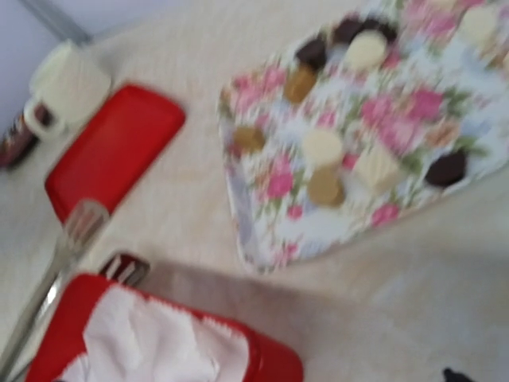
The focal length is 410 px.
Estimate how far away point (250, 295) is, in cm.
27.8
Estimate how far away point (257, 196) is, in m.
0.318
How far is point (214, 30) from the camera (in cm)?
50.9
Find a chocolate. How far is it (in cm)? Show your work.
Pixel: (448, 170)
Opposite edges: (425, 180), (466, 161)
Apparent size = √((466 - 425)² + (180 - 161)²) = 45 px
Real size ≈ 2.7 cm
Depth = focal length × real size / apparent size = 410 × 2.7 / 45 = 24.6 cm
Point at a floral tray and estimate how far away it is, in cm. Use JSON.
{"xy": [435, 99], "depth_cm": 27.5}
